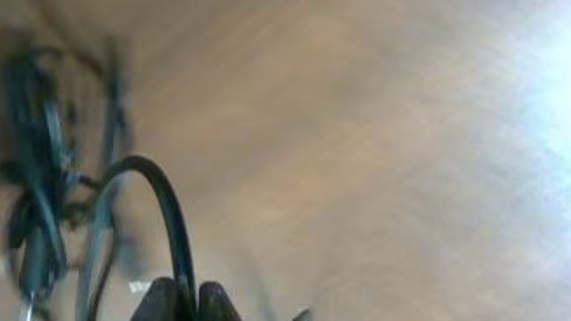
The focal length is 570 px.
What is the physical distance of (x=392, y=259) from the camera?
0.306 m

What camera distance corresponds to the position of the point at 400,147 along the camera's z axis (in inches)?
11.25

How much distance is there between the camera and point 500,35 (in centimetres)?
26.7

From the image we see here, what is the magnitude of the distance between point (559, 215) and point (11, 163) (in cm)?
27.9

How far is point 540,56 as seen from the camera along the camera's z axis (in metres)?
0.270

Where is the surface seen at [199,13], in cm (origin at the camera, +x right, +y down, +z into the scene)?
(-4.1, -7.1, 26.6)

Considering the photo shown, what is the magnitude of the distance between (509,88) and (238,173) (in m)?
0.133

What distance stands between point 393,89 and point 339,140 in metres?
0.035

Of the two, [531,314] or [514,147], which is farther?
[531,314]

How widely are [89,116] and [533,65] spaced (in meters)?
0.213

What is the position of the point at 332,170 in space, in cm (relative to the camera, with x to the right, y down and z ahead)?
(2.2, 0.4, 29.1)

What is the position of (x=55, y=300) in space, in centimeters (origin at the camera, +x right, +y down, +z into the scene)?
(-13.4, 8.2, 32.2)

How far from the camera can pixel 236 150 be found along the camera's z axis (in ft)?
0.948

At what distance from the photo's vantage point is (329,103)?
0.280 metres

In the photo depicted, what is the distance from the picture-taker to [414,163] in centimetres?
28.8

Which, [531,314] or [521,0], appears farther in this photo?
[531,314]

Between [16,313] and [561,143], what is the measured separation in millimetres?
305

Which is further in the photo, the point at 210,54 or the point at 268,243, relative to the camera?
the point at 268,243

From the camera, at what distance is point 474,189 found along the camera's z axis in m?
0.292

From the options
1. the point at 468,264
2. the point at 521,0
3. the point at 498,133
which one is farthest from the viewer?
the point at 468,264

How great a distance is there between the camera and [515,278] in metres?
0.307

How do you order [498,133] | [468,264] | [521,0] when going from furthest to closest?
[468,264]
[498,133]
[521,0]

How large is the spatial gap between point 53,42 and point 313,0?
13.3cm
